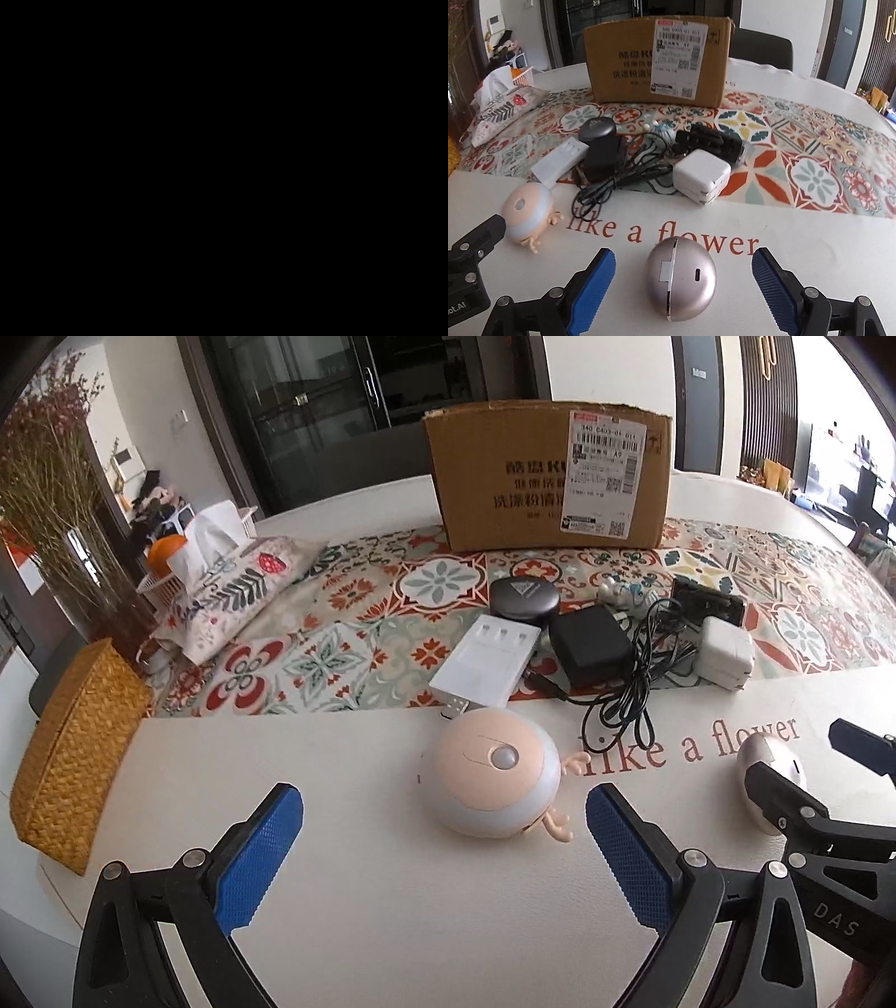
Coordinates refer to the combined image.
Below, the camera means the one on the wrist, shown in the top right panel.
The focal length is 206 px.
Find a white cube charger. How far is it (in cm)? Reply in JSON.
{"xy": [702, 177], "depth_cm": 18.2}
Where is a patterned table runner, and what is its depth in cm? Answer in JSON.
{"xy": [814, 153], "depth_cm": 26.0}
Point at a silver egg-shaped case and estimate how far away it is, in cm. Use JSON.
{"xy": [680, 283], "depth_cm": 12.5}
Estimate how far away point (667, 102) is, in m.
0.32
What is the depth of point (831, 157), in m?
0.26
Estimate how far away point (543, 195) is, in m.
0.17
